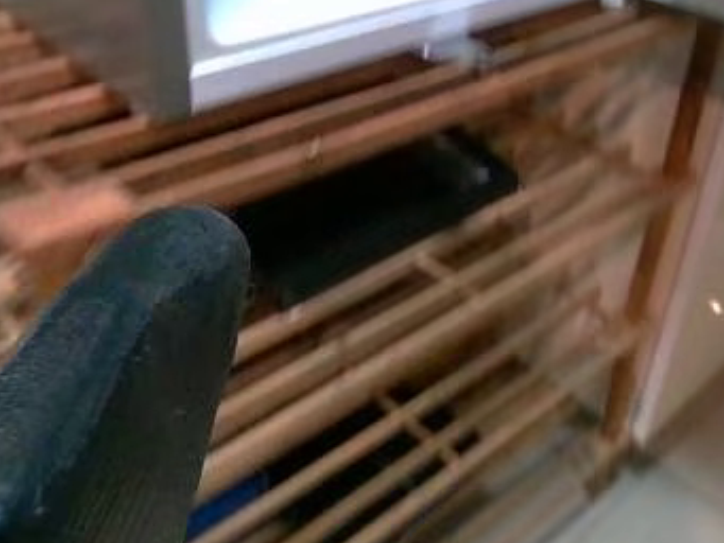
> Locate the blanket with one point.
not in view
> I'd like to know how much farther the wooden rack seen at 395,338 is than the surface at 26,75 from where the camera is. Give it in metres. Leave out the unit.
0.139
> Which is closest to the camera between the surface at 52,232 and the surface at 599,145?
surface at 52,232
